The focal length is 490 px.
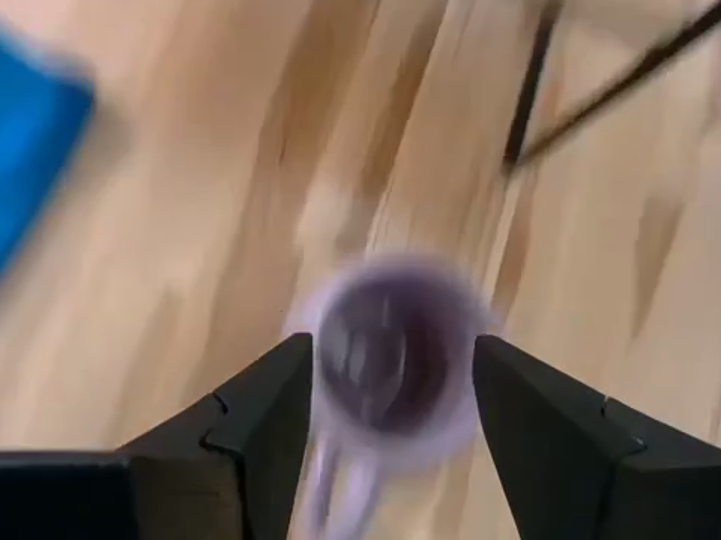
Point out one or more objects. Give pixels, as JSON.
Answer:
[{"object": "lavender mug", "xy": [392, 360]}]

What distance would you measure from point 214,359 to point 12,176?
14.5 centimetres

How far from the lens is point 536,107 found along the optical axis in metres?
0.352

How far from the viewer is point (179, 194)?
0.285 meters

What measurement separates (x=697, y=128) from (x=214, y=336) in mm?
393

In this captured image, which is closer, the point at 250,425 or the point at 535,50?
the point at 250,425

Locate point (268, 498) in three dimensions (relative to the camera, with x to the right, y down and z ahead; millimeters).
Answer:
(-13, 33, 70)

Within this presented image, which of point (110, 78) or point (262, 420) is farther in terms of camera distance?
point (110, 78)

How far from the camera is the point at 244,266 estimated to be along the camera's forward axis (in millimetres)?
286

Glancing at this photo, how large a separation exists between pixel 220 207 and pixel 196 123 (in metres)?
0.055

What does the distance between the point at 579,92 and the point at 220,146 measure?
26.3 centimetres

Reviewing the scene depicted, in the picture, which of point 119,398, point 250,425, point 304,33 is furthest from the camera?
point 304,33

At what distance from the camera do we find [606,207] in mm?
348

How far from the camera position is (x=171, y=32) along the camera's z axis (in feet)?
0.993

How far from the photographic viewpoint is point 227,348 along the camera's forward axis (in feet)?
0.902

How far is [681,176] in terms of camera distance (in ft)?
1.210

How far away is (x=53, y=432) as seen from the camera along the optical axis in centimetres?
24.8

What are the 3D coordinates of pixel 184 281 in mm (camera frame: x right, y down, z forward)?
(-101, 6, 277)
